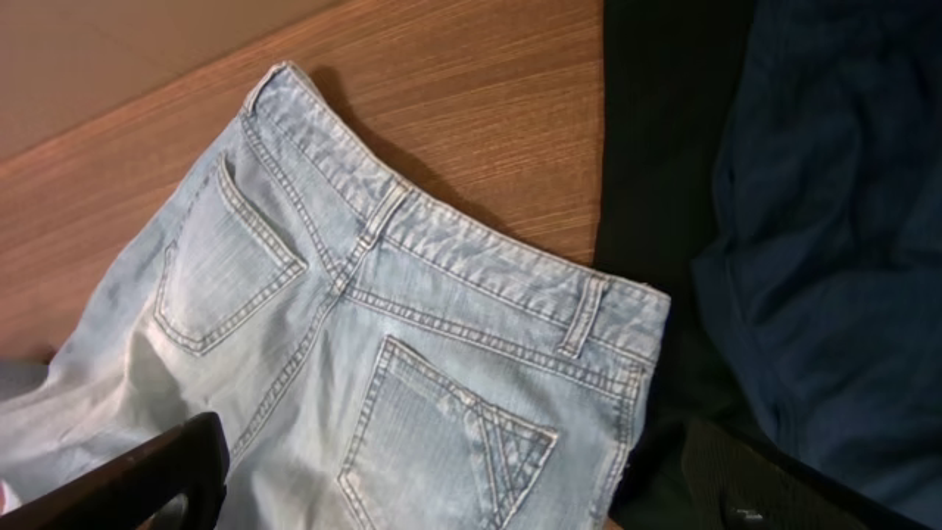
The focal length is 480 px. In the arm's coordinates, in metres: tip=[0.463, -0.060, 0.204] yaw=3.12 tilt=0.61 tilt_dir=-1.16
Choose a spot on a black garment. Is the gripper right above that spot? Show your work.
Black garment: at (674, 39)
Where the gripper would land: (561, 360)
Gap right in the picture ≈ 0.071 m
Gap up in the picture ≈ 0.191 m
Picture right, in the arm's axes = (cos(yaw), sin(yaw)) = (cos(3.12), sin(3.12)) = (-1.000, 0.022)
Picture up, in the arm's axes = (-sin(yaw), cos(yaw)) = (-0.022, -1.000)
Move = gap right · picture right + gap up · picture up = 0.071 · (-1.000, 0.022) + 0.191 · (-0.022, -1.000) = (-0.075, -0.189) m
New position = tip + move = (0.463, -0.060) + (-0.075, -0.189) = (0.388, -0.249) m
Distance to move = √((-0.075)² + (-0.189)²) = 0.203 m
Lined up (within 0.02 m)? 0.203 ≥ 0.02, so no
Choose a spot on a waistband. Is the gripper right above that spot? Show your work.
Waistband: at (545, 286)
Where the gripper would land: (561, 360)
Gap right in the picture ≈ -0.010 m
Gap up in the picture ≈ 0.045 m
Picture right, in the arm's axes = (cos(yaw), sin(yaw)) = (cos(3.12), sin(3.12)) = (-1.000, 0.022)
Picture up, in the arm's axes = (-sin(yaw), cos(yaw)) = (-0.022, -1.000)
Move = gap right · picture right + gap up · picture up = -0.010 · (-1.000, 0.022) + 0.045 · (-0.022, -1.000) = (0.009, -0.045) m
New position = tip + move = (0.463, -0.060) + (0.009, -0.045) = (0.472, -0.105) m
Distance to move = √(0.009² + (-0.045)²) = 0.046 m
Lined up (within 0.02 m)? 0.046 ≥ 0.02, so no
